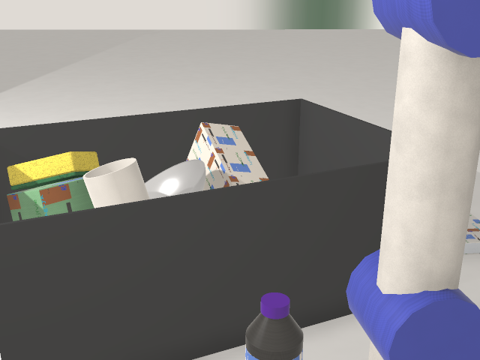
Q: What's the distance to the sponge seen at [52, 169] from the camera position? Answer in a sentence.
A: The sponge seen at [52, 169] is at a depth of 32.3 inches.
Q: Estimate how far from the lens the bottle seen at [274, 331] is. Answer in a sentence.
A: The image puts the bottle seen at [274, 331] at a depth of 22.6 inches.
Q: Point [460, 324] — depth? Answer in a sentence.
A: From the viewpoint of this photo, point [460, 324] is 16.2 inches away.
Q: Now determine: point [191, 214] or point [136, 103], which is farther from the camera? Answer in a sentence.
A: Of the pair point [191, 214] and point [136, 103], the one farther out is point [136, 103].
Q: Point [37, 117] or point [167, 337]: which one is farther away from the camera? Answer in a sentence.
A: For point [37, 117] versus point [167, 337], the deeper object is point [37, 117].
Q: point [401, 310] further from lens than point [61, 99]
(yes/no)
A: no
